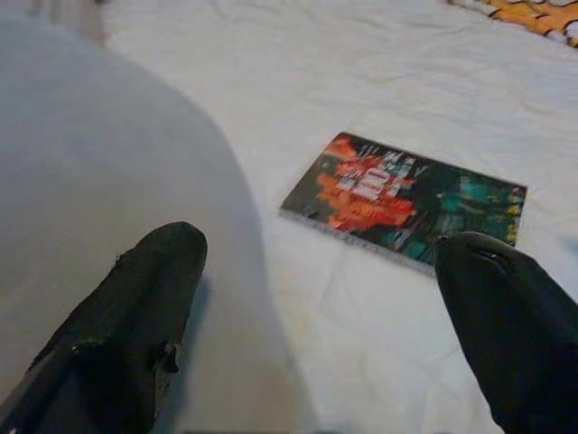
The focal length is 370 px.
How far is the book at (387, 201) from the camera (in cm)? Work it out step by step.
Actual size ≈ 20.7 cm
Edge pixels: (302, 176), (515, 240)
Size in pixels = √((515 - 302)² + (240 - 176)²) = 222 px
Depth = focal length × actual size / size in pixels = 370 × 20.7 / 222 = 34.5 cm
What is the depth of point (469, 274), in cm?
8.6
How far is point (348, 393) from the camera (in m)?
0.251
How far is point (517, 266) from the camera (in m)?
0.075
